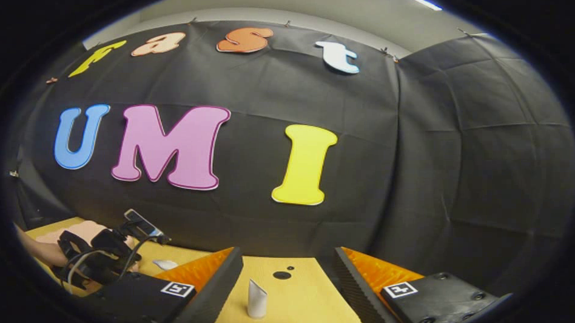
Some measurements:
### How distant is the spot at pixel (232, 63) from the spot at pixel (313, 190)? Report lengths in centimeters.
53.1 centimeters

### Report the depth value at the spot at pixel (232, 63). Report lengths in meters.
0.471 meters

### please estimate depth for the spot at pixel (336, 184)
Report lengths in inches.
22.8 inches

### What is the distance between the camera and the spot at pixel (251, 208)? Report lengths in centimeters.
52.2 centimeters

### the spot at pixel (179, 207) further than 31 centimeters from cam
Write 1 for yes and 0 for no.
1

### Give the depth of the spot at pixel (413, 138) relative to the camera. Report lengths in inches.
23.8 inches

